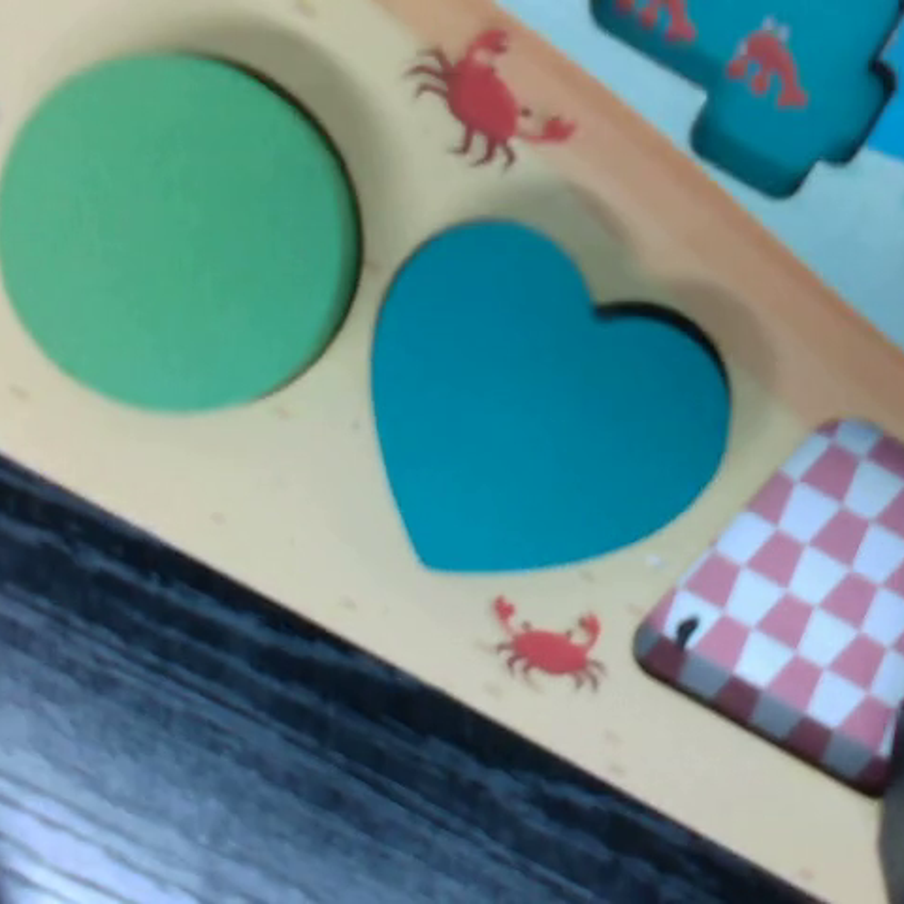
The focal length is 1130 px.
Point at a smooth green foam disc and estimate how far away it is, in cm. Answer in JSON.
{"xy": [174, 226], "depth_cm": 7.4}
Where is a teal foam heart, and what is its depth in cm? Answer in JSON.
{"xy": [532, 424], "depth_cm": 7.8}
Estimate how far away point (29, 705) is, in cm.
11.9
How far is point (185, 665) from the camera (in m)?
0.118
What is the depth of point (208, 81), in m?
0.072
